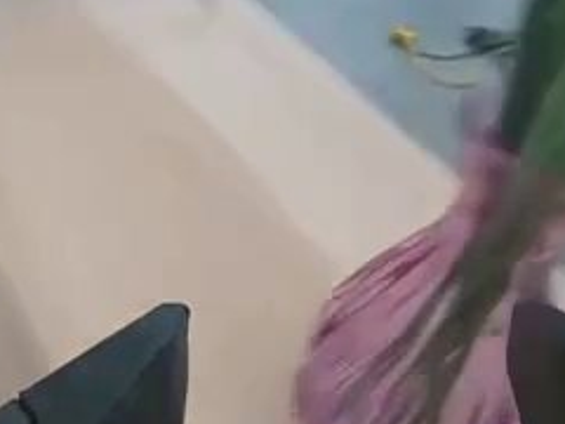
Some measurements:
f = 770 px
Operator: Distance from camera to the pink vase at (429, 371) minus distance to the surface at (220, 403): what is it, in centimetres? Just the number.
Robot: -4.6
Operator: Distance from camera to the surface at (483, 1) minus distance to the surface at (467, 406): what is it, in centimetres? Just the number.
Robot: 319.7
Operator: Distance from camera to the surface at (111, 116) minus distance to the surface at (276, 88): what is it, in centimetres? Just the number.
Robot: -4.9
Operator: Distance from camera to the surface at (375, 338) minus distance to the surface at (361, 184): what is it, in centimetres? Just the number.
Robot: -13.8
